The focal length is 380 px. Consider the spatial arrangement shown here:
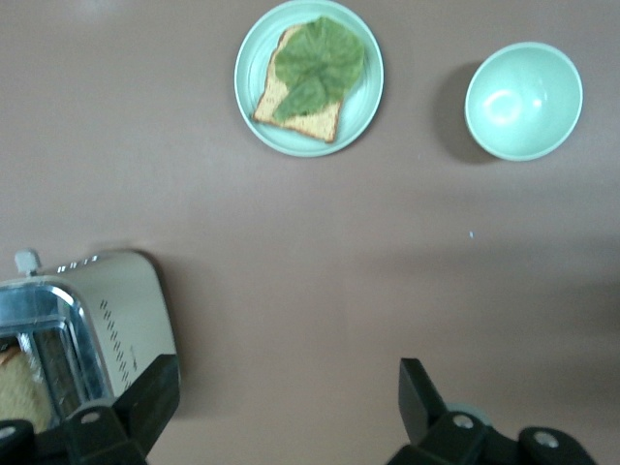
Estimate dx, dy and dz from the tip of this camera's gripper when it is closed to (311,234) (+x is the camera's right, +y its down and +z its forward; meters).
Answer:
(0.008, -0.065, 0.388)

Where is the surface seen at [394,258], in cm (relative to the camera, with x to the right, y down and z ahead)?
(11.9, 3.1, 54.7)

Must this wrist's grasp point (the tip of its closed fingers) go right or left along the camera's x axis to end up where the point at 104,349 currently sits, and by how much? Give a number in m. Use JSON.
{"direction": "left", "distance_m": 0.230}

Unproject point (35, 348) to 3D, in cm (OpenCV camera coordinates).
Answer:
(-31.8, 12.8, 42.7)

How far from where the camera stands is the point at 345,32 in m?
0.481

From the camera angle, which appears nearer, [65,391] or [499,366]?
[65,391]

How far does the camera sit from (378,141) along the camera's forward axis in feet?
1.715

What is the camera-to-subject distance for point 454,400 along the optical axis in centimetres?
57.4

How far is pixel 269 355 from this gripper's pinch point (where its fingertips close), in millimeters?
447

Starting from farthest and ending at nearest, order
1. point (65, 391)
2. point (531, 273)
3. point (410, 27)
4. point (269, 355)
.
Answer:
point (269, 355) > point (531, 273) > point (410, 27) > point (65, 391)

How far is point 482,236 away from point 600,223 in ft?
0.514

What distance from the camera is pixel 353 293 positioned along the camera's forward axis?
0.561m

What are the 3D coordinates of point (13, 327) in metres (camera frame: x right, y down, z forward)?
(-0.336, 0.102, 0.417)

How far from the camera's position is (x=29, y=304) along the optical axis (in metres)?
0.412

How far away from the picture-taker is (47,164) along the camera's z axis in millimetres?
571

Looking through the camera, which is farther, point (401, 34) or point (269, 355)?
point (269, 355)

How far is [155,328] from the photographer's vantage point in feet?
1.762

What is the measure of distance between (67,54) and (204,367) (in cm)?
51.4

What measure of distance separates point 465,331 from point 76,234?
61.7cm

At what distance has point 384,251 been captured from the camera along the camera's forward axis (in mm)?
547

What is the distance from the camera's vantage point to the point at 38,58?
0.546m

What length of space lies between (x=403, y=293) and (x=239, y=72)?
38.7 centimetres

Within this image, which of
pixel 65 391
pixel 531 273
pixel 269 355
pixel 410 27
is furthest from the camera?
pixel 269 355

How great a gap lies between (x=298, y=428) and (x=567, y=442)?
58.1cm

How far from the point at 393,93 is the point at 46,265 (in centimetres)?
59.7

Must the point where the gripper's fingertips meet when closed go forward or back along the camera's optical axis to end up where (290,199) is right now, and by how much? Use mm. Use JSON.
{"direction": "forward", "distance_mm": 383}

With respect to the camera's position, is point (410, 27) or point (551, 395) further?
point (551, 395)
